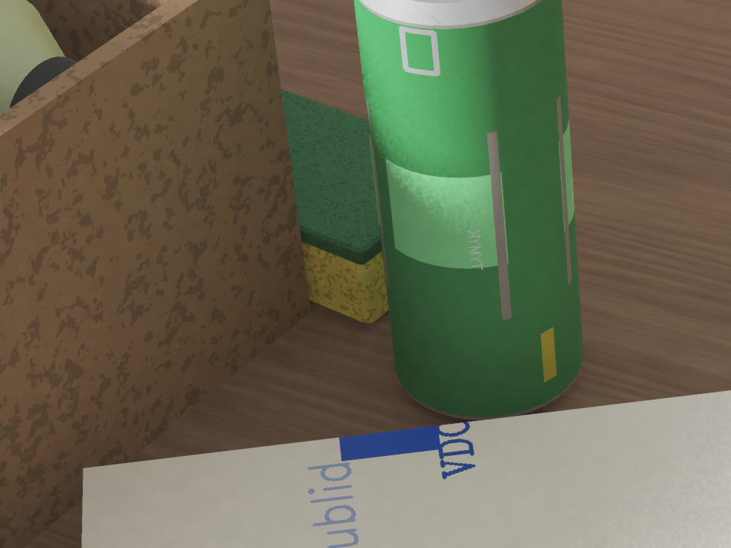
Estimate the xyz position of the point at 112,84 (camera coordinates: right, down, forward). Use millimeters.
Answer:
(-65, -49, 693)

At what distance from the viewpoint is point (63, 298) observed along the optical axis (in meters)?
0.704

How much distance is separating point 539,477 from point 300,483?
0.202 feet

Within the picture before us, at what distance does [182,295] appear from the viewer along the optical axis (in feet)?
2.442

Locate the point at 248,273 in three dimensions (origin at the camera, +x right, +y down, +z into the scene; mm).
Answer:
(-33, 0, 766)

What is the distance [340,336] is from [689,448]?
131mm

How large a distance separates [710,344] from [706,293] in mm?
24

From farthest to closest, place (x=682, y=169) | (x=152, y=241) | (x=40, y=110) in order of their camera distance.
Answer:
(x=682, y=169) → (x=152, y=241) → (x=40, y=110)

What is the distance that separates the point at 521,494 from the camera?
68.6 cm

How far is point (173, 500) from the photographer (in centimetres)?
69.7

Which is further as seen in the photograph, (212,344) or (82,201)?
(212,344)

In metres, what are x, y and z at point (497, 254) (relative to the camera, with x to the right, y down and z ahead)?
(0.035, -0.005, 0.709)

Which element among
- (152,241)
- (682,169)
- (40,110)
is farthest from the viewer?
(682,169)

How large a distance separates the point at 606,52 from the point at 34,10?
0.226 m

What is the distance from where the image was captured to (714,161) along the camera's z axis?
2.754 feet

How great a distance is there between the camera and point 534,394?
2.428 ft

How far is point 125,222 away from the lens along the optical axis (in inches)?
28.15

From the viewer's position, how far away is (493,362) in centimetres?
73.0

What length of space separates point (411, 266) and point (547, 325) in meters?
0.041

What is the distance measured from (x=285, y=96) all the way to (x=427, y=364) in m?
0.136

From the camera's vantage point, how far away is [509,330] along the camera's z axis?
725mm

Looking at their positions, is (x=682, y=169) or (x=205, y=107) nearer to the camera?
(x=205, y=107)

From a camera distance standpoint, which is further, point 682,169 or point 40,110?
point 682,169
